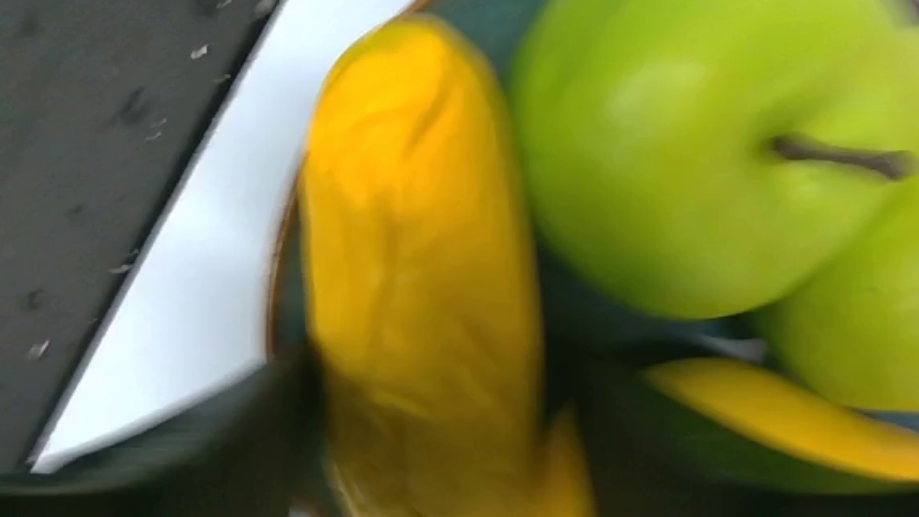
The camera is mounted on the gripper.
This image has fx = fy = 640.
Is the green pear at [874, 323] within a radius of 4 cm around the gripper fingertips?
No.
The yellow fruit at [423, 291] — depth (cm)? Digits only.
12.0
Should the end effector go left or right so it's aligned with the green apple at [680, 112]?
right
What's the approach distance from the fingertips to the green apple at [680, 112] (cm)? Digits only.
0.5
